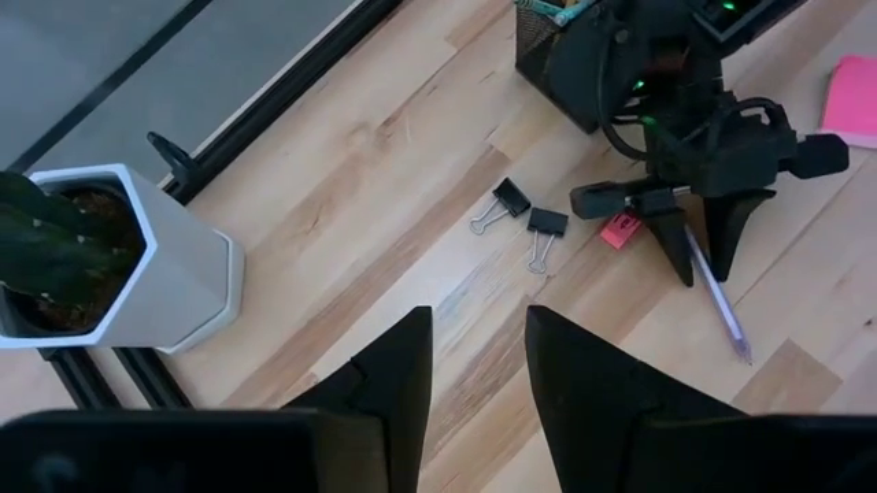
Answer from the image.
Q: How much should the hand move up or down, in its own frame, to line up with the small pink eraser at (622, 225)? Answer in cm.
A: You'd move 5.7 cm down.
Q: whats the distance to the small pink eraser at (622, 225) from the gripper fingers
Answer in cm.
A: Looks like 32.0 cm.
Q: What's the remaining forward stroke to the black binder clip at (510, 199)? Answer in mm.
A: Around 304 mm to go.
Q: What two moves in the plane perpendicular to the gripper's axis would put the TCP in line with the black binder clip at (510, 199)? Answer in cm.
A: You'd move 5.2 cm to the right and 4.0 cm down.
